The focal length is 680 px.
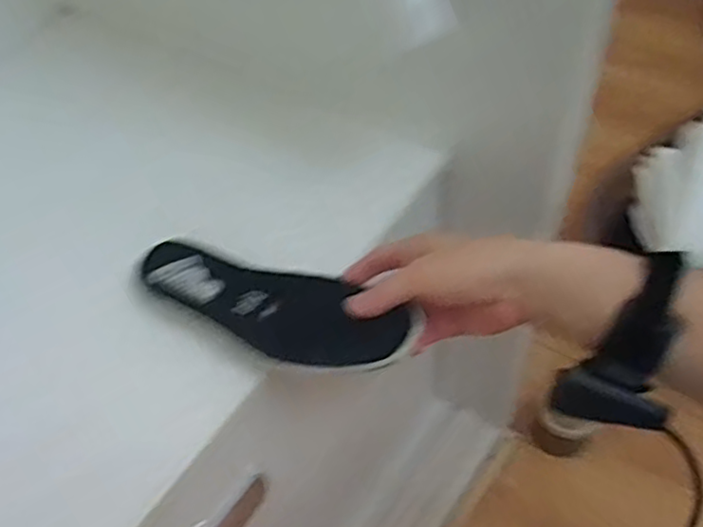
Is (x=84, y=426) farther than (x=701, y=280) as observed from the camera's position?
Yes

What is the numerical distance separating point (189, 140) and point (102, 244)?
0.12m

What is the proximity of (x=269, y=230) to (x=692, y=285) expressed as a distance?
0.37 metres

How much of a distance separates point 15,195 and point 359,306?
0.33 meters

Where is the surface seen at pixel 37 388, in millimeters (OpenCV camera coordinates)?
(-260, 105, 551)

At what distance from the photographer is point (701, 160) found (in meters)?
1.04

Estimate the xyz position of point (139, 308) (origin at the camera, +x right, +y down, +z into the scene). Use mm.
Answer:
(-191, 43, 614)

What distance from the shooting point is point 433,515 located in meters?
0.85

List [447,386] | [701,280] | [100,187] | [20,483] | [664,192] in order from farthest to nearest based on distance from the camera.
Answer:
[664,192] → [447,386] → [100,187] → [20,483] → [701,280]

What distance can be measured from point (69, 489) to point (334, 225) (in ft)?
1.06

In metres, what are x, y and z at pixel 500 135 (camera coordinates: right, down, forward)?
(0.119, -0.098, 0.579)

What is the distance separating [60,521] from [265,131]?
37.4cm

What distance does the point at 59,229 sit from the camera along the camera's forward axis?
0.60 m

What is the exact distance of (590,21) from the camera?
50.4cm

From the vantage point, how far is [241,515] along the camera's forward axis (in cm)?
54.5

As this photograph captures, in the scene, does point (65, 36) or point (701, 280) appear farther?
point (65, 36)

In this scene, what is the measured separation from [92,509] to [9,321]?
0.559 feet

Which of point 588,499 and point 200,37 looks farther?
point 588,499

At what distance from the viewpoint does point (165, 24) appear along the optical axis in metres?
0.63

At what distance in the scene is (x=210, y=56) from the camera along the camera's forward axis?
630 millimetres

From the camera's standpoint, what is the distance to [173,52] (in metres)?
0.63

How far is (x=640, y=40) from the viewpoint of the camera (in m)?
1.61

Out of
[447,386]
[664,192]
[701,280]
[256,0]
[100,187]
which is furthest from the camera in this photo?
[664,192]
